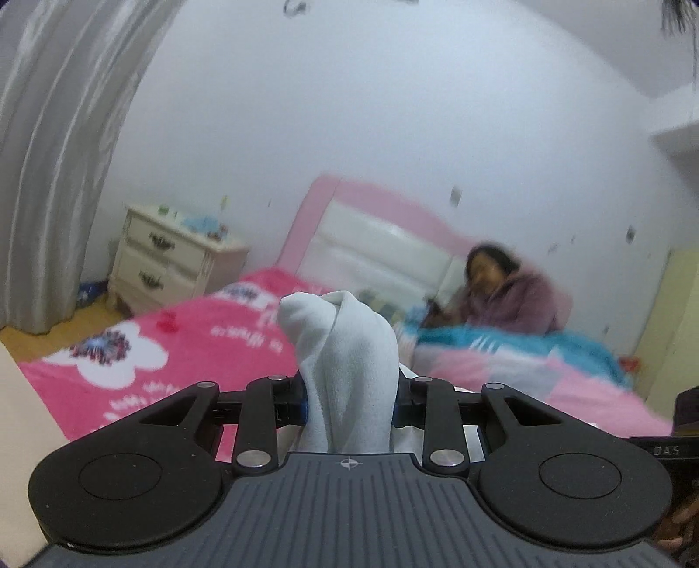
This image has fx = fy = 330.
[request] depth from camera for the pink quilt at 545,372
a: 108 centimeters b: 58 centimeters c: 31 centimeters d: 16 centimeters
[reply] b
[request] Give me the range from the camera to the pink headboard at 375,227.
a: 144 centimeters b: 70 centimeters
[reply] a
[request] How far back from the lens is the pink blanket at 196,349?
a: 58 centimeters b: 35 centimeters
[reply] a
[request] What's the depth of pixel 562,112 in this frame?
a: 134 centimeters b: 62 centimeters c: 28 centimeters d: 13 centimeters
[reply] a
[request] What depth does the camera see pixel 265,28 at?
a: 508 centimeters b: 130 centimeters c: 205 centimeters d: 323 centimeters
[reply] b
